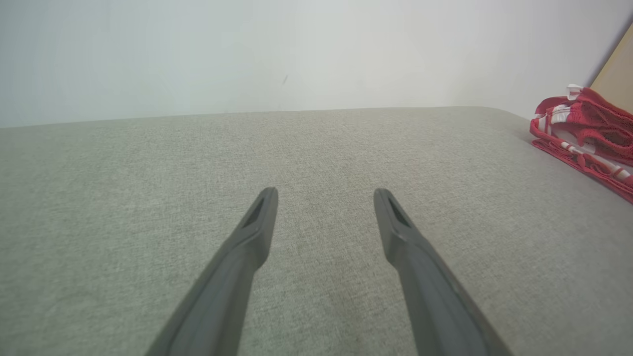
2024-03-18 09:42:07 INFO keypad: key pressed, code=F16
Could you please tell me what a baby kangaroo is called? A baby kangaroo is called a joey.
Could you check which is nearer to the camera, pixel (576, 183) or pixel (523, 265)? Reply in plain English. Between pixel (576, 183) and pixel (523, 265), the one that comes first in depth is pixel (523, 265).
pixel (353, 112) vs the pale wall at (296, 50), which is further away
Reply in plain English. Looking at pixel (353, 112) and the pale wall at (296, 50), the one further back is the pale wall at (296, 50).
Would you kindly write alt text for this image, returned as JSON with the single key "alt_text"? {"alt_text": "View between two dark gripper fingers over a mostly empty grey surface, with a folded red and white cloth at the right edge."}
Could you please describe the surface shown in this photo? It is a broad, plain grey surface with a slightly speckled, fabric-like texture.
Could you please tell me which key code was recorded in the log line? The recorded key code is F16.
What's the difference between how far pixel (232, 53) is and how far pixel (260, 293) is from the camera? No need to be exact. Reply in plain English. Pixel (232, 53) sits deeper in the scene than pixel (260, 293), by 0.32 m.
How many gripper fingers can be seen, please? Two gripper fingers
